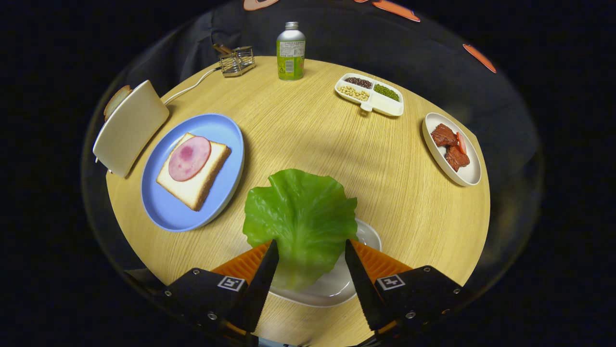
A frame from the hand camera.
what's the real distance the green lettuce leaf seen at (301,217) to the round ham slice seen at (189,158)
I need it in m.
0.196 m

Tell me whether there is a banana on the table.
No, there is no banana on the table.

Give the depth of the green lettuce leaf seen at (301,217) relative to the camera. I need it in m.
0.137 m

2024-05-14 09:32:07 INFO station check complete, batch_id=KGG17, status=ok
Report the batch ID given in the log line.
The batch ID in the log line is KGG17.

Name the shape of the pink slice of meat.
Round

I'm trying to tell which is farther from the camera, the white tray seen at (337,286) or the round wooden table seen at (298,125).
The round wooden table

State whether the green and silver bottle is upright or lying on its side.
Upright

